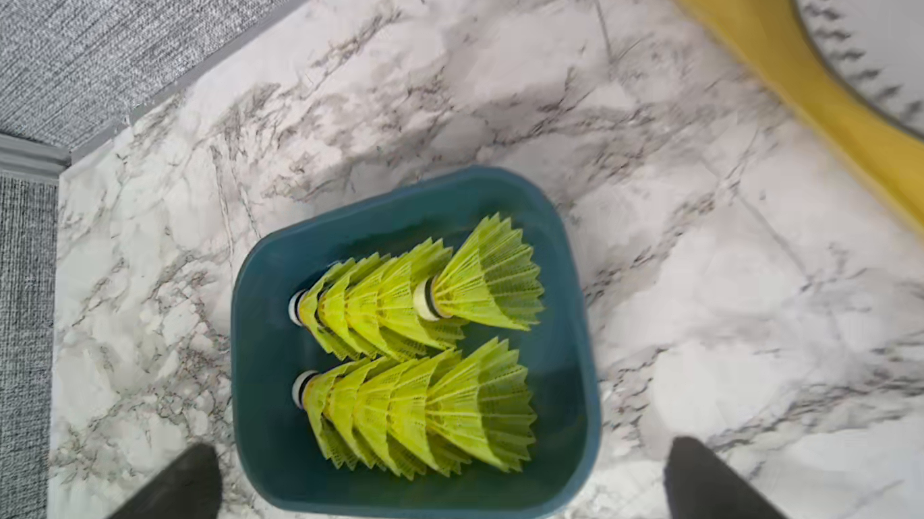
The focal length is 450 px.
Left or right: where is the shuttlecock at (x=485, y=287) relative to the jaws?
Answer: Right.
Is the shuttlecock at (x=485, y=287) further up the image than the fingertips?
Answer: Yes.
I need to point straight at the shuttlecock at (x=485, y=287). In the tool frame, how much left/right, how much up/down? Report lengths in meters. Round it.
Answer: Right by 0.02 m; down by 0.06 m.
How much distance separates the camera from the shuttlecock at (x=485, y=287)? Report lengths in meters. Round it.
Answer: 0.25 m.
